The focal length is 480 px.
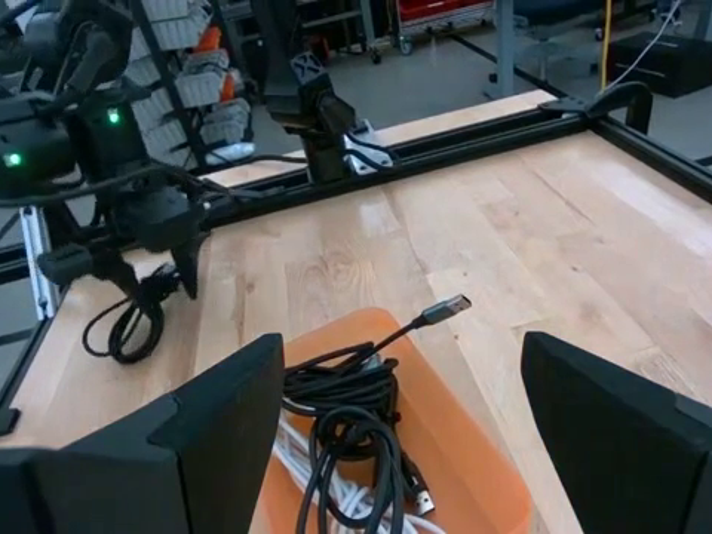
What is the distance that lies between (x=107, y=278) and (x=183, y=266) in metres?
0.071

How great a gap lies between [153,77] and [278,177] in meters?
1.853

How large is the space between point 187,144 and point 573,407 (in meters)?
2.505

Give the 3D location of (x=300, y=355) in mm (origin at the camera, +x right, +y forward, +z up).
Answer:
(-41, 350, -64)

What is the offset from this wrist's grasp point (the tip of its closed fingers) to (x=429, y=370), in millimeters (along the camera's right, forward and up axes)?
(38, 206, -49)

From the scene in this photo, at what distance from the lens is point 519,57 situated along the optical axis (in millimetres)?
3025

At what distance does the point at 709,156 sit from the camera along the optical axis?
1.864m

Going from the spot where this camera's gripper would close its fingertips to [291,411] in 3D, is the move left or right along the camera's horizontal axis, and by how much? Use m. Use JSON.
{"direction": "left", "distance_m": 0.053}

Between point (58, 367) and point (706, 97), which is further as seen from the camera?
point (706, 97)

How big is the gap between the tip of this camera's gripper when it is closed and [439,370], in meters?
0.276

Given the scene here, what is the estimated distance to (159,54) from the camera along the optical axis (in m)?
2.089

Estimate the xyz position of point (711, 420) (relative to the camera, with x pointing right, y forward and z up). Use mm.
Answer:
(48, 64, -21)

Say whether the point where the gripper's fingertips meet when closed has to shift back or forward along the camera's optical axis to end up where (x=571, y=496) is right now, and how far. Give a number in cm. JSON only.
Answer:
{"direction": "back", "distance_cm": 2.3}

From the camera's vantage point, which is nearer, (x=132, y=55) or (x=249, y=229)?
(x=249, y=229)

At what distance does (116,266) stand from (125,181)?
0.083 meters

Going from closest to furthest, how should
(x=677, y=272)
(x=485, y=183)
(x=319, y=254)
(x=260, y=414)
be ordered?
(x=260, y=414) → (x=677, y=272) → (x=319, y=254) → (x=485, y=183)

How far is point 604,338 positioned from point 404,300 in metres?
0.167

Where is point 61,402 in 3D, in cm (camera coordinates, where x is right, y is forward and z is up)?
(-26.3, 42.3, -12.1)

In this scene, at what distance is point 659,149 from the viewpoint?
533 mm

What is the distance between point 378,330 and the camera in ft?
1.117

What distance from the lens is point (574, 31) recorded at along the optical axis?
316.9 cm

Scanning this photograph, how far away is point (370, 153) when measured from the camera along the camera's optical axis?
63.5 centimetres

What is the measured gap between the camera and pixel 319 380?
1.024 ft

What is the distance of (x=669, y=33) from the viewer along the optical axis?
2.665m

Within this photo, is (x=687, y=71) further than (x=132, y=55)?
Yes

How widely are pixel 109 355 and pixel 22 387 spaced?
0.295 feet

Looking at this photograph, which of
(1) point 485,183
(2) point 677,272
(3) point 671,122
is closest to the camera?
(2) point 677,272
